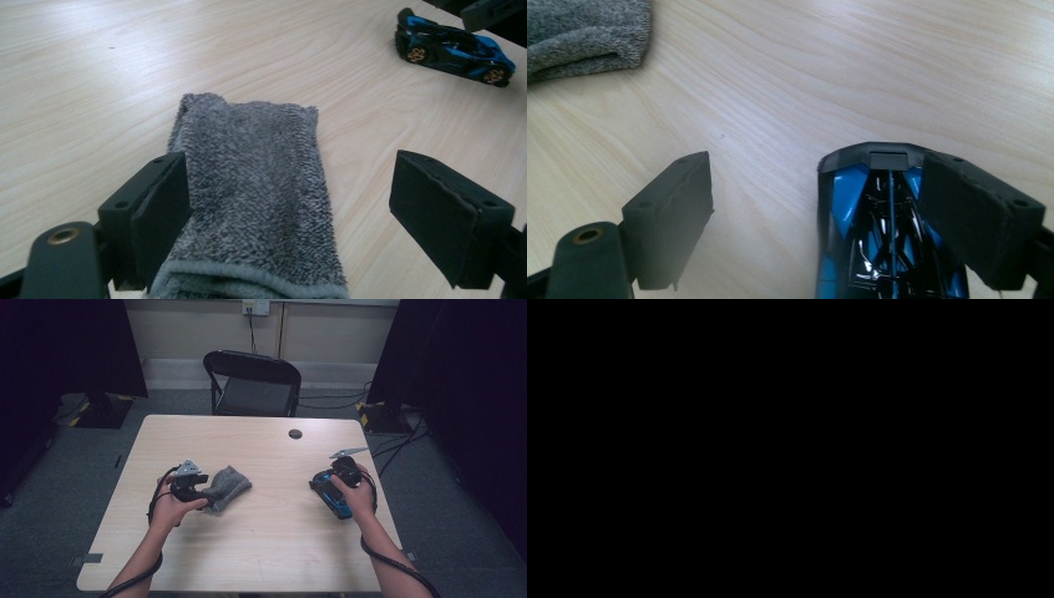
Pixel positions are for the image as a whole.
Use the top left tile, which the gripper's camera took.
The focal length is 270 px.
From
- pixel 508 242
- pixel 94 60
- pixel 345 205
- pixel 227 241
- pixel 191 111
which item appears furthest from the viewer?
pixel 94 60

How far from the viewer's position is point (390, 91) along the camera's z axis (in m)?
0.276

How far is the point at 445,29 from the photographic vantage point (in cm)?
30.6

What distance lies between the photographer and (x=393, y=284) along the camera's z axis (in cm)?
15.7

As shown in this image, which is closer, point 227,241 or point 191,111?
point 227,241

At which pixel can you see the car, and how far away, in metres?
(453,50), 0.300 metres

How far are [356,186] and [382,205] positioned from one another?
0.86 inches

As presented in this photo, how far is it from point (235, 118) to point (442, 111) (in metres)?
0.229

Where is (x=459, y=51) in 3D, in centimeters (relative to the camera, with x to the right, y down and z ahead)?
(22.0, -11.0, 30.1)

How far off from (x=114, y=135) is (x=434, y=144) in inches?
10.34

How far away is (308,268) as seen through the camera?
0.416 feet

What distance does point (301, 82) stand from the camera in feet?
0.860

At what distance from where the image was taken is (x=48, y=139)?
0.181m

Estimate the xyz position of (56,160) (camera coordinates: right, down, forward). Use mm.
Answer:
(-134, 7, 173)

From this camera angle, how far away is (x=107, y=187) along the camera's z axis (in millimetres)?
167

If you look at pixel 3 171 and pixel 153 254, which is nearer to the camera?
pixel 153 254

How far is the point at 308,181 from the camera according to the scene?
15.3cm

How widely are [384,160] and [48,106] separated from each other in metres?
0.261

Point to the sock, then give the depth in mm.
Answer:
(255, 187), 131 mm
